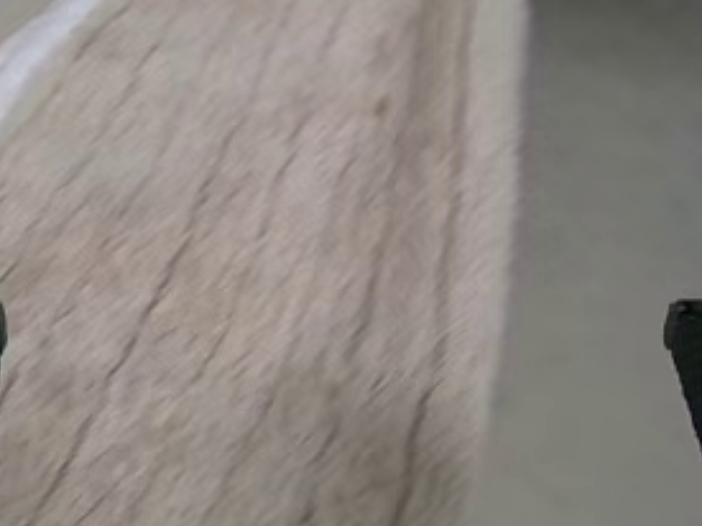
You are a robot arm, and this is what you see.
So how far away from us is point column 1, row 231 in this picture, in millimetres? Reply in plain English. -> The z-distance from the camera to point column 1, row 231 is 164 mm.
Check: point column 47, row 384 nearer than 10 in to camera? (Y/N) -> Y
